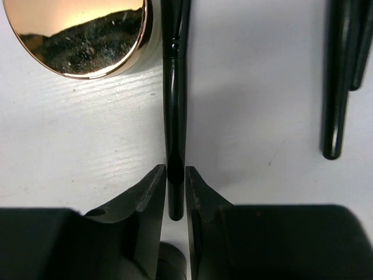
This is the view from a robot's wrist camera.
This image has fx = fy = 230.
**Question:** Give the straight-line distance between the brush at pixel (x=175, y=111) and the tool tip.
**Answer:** 39 millimeters

